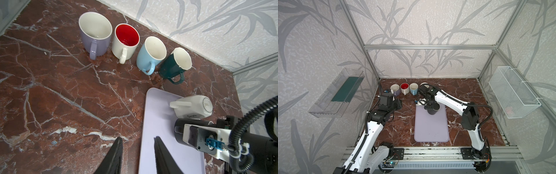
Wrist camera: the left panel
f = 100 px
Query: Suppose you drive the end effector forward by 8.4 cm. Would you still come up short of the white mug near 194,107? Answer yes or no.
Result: Yes.
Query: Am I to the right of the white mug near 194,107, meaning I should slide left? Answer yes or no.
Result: No.
